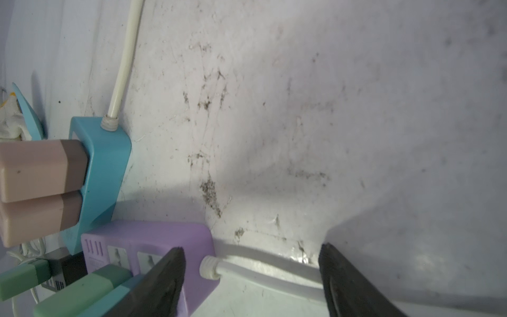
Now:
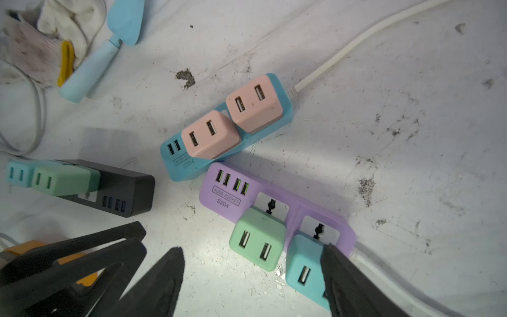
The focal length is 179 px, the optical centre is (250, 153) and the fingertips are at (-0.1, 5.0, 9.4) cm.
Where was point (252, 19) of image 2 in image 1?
[79, 66]
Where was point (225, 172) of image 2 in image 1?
[88, 239]
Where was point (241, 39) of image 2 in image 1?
[81, 90]
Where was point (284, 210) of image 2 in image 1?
[125, 256]
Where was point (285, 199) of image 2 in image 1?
[121, 243]
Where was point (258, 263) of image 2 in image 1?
out of view
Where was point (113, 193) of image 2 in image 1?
[57, 277]
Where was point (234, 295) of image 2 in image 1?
out of view
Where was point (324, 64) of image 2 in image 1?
[119, 71]
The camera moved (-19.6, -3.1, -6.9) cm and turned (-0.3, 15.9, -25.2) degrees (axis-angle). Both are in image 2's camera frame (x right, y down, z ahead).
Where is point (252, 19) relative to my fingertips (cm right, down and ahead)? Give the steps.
Match in image 1: (79, 66)
Lens distortion: small
Corrected for the turn = (79, 66) rotated by (0.3, -15.9, 25.2) degrees = (33, -68)
Shift in x = 33 - 252 = -219 px
Pixels from centre = 33 - 250 = -217 px
Depth = (focal length * move right - pixels from centre * move ahead) / shift = (179 * (-19.6) - (-217) * (-6.9)) / (-219) = (-3508.4 - 1497.3) / (-219) = -5005.7 / (-219) = 22.9 cm
Right of the camera: about 0.2 cm
Down from the camera: about -16.0 cm
From the fingertips = (right, down, depth) - fingertips = (0.2, -16.0, 22.9) - (-0.1, 5.0, 9.4) = (0.3, -21.0, 13.5) cm
Would closing now pinch that exact spot? no
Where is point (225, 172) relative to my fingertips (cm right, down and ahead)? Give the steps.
Match in image 1: (88, 239)
Lens distortion: small
Corrected for the turn = (88, 239) rotated by (0.3, -15.9, 25.2) degrees = (-72, 151)
Shift in x = -72 - 225 = -297 px
Pixels from centre = -72 - 250 = -322 px
Depth = (focal length * move right - pixels from centre * move ahead) / shift = (179 * (-19.6) - (-322) * (-6.9)) / (-297) = (-3508.4 - 2221.8) / (-297) = -5730.2 / (-297) = 19.3 cm
Right of the camera = (x - centre x) * depth / focal length = (225 - 250) * 19.3 / 179 = -2.7 cm
Down from the camera = (y - centre y) * depth / focal length = (172 - 153) * 19.3 / 179 = 2.0 cm
From the fingertips = (right, down, depth) - fingertips = (-2.7, 2.0, 19.3) - (-0.1, 5.0, 9.4) = (-2.6, -3.0, 9.9) cm
Would closing now pinch that exact spot? no
